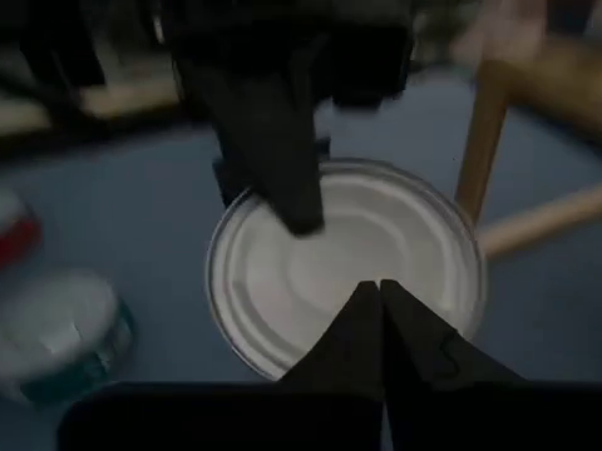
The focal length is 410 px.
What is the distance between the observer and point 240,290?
0.133 m

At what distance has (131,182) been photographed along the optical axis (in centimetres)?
44.1

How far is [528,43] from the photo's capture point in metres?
0.203

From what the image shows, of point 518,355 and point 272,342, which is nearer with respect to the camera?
point 272,342

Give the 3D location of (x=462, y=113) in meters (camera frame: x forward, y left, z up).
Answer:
(0.507, -0.207, 0.144)

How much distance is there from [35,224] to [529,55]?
1.351 feet

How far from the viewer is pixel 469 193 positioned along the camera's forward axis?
273 mm

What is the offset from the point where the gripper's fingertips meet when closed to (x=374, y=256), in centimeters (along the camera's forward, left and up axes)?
(2.8, -0.5, 0.9)

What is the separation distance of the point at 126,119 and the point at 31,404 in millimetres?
373

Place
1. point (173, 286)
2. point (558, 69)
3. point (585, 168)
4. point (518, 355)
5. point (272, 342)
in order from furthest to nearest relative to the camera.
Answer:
point (585, 168)
point (173, 286)
point (518, 355)
point (558, 69)
point (272, 342)

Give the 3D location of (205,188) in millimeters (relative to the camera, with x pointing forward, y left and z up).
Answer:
(422, 96, 37)

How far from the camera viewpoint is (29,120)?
0.523 metres

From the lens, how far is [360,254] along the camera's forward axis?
13.6 centimetres

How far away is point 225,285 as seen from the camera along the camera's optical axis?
13.4 centimetres

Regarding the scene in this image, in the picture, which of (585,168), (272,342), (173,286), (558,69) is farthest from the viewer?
(585,168)

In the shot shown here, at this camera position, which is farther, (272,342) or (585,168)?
(585,168)

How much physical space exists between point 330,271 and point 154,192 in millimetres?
332

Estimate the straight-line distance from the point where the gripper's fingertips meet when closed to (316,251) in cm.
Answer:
3.5

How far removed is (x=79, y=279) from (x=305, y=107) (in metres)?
0.221

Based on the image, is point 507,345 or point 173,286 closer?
point 507,345

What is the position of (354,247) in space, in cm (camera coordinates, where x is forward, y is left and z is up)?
(13.8, -1.8, -0.7)

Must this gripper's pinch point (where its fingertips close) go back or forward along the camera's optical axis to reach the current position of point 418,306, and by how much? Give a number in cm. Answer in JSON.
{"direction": "back", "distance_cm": 2.3}

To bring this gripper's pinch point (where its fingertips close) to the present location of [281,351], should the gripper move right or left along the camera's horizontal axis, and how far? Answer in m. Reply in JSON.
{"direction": "left", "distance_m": 0.026}

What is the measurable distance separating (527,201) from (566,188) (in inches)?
1.86

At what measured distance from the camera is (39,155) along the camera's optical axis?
1.626 feet

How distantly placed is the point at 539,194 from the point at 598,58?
0.216m

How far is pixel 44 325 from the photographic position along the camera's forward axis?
10.24 inches
